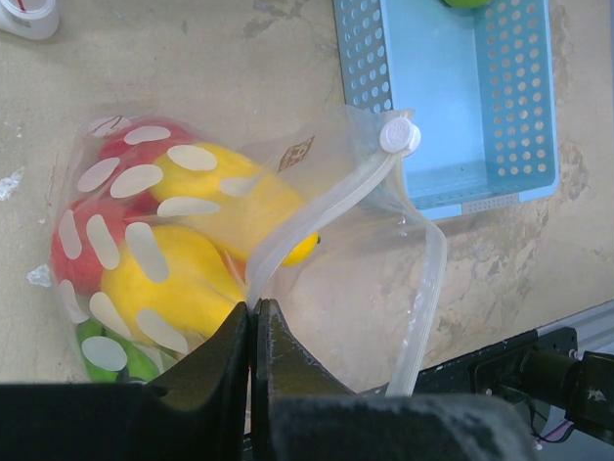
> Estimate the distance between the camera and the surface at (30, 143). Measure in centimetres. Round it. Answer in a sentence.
Measured from the camera, the surface at (30, 143) is 30 centimetres away.
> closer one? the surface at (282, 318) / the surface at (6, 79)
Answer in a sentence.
Between the surface at (282, 318) and the surface at (6, 79), the one more in the foreground is the surface at (282, 318).
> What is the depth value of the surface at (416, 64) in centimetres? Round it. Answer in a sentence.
Along the camera's viewing axis, the surface at (416, 64) is 47 centimetres out.
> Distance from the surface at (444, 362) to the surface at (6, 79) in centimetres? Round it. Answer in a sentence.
Measured in 3D, the distance from the surface at (6, 79) to the surface at (444, 362) is 52 centimetres.
